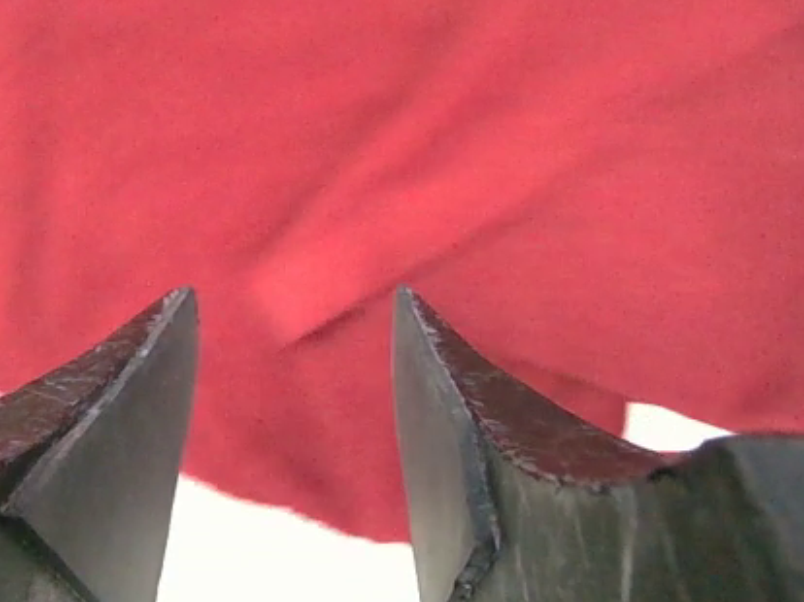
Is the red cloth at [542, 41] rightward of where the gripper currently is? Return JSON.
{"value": true}
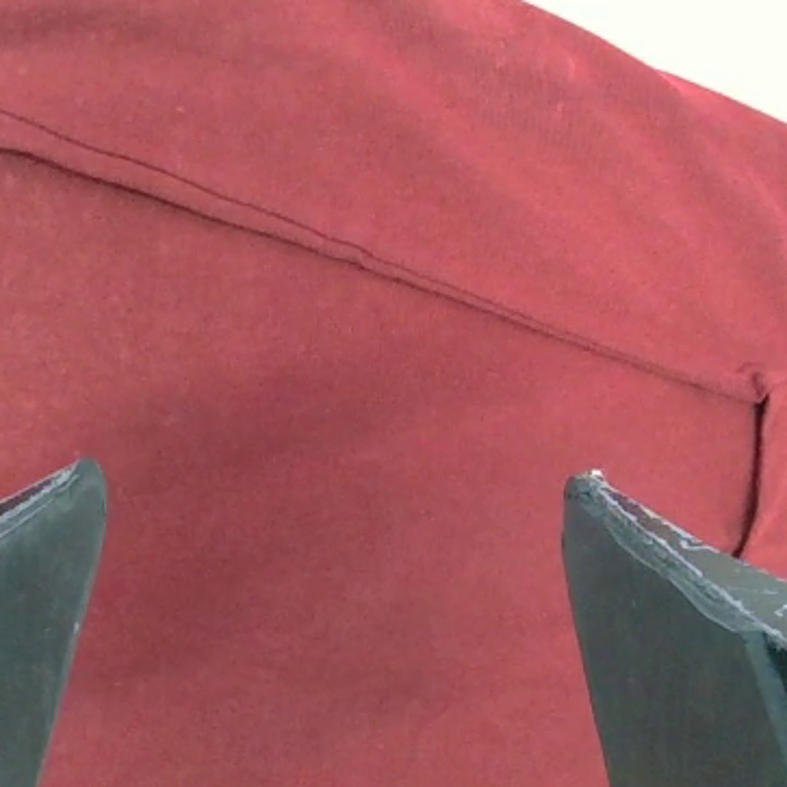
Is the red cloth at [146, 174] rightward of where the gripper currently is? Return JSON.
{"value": false}
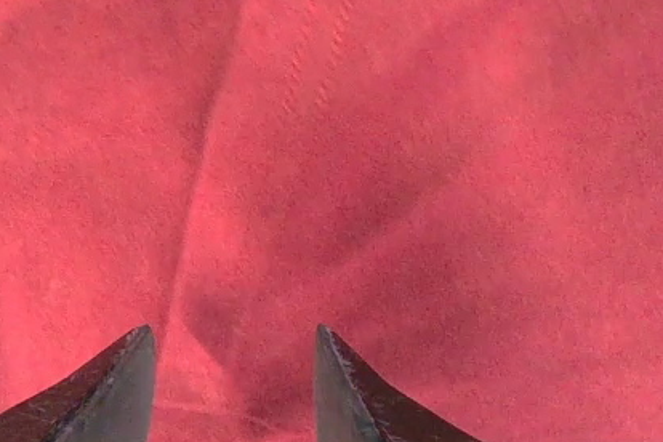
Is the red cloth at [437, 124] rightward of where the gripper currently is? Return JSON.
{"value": true}
